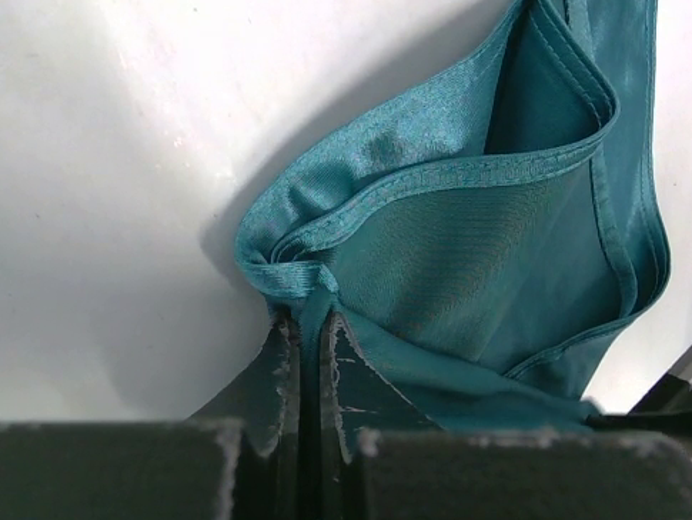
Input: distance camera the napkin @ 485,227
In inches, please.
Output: It's roughly 6.8in from the lens.
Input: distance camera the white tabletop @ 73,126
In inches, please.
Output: It's roughly 4.1in from the lens.
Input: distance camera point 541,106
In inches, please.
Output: It's roughly 6.7in from the lens.
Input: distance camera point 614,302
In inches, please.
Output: It's roughly 10.3in from the lens.
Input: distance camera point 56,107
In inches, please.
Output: It's roughly 4.0in from the lens.
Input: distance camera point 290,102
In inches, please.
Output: It's roughly 5.2in from the lens.
